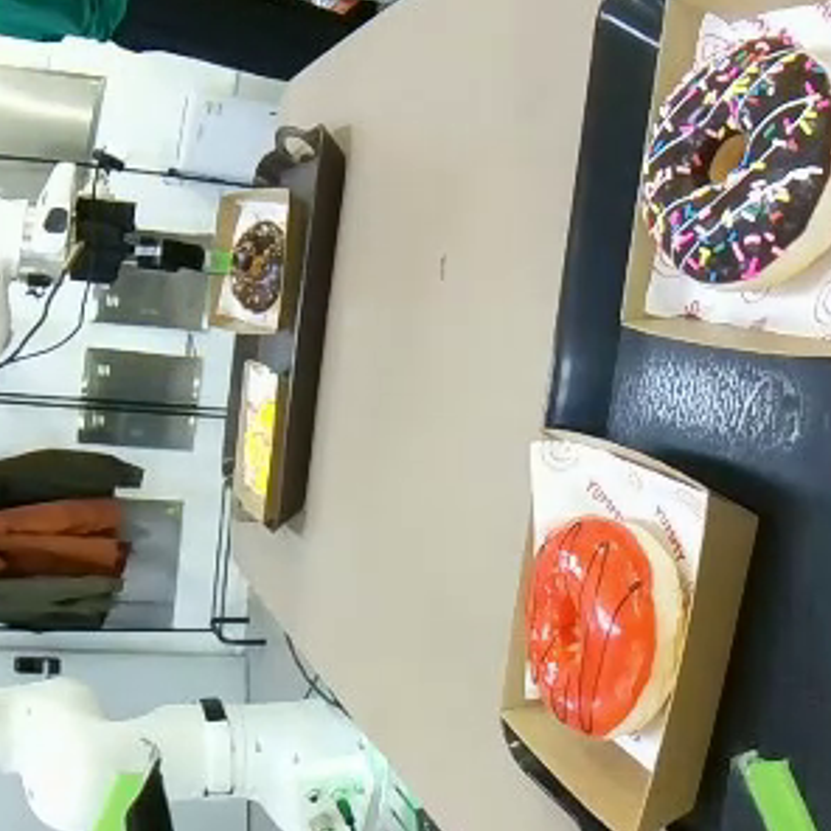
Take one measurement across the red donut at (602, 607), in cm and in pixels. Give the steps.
Actual size ≈ 9.0 cm
Edges: (603, 520), (603, 736)
Size in pixels = 736 − 520 = 216 px
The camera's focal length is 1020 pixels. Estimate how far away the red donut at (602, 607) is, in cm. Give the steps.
Distance = focal length × actual size / size in pixels = 1020 × 9.0 / 216 = 42.5 cm
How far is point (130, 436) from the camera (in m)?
4.262
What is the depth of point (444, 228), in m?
0.680
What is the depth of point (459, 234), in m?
0.660
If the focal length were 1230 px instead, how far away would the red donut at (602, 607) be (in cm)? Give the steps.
Distance = focal length × actual size / size in pixels = 1230 × 9.0 / 216 = 51.2 cm
